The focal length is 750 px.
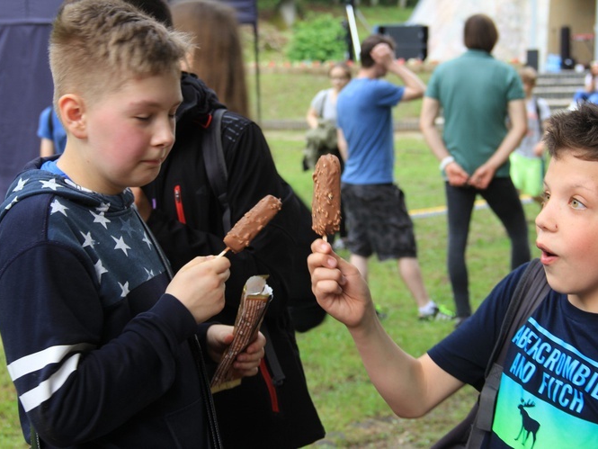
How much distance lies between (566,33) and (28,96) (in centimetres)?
2148

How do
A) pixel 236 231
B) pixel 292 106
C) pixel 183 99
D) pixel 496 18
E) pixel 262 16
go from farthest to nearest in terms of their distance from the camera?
pixel 262 16, pixel 496 18, pixel 292 106, pixel 183 99, pixel 236 231

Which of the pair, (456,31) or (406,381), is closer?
(406,381)

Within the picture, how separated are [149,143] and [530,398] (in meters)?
1.07

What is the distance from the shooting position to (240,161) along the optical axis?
226cm

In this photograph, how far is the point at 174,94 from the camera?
1.74m

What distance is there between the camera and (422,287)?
593cm

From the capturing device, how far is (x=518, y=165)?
8.32 meters

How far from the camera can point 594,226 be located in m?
1.65

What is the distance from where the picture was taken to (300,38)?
33.1 m

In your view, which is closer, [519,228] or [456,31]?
[519,228]

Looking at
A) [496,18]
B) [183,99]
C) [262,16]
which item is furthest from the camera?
[262,16]

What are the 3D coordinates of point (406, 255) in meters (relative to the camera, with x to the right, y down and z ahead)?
(0.85, 0.24, 5.88)

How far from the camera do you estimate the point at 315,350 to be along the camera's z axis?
17.3 feet

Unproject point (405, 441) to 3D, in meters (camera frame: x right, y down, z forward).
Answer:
(0.57, 1.16, 4.01)

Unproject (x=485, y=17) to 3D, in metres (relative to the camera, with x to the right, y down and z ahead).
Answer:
(1.40, -1.56, 5.62)

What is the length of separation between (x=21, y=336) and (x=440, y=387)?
3.61ft

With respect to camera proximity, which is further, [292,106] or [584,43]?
[584,43]

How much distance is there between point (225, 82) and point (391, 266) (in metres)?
5.15

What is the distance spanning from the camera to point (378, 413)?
14.2ft

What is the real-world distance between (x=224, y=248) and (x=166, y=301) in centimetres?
51

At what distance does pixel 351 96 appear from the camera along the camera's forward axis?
237 inches

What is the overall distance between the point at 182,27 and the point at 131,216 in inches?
44.6
